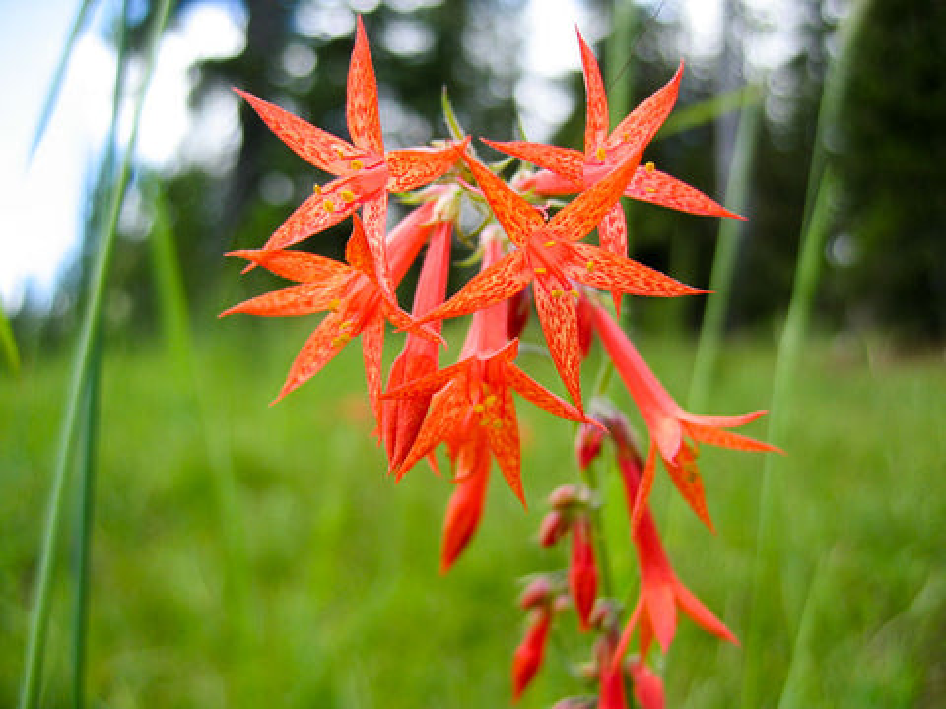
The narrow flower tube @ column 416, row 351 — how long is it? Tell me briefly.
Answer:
2.9 centimeters, roughly.
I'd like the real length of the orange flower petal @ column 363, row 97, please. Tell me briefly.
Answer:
About 1.5 centimeters, I think.
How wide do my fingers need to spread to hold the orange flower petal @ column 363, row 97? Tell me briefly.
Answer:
Just about 0.3 centimeters.
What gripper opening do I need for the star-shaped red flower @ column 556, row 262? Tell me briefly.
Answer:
2.9 centimeters
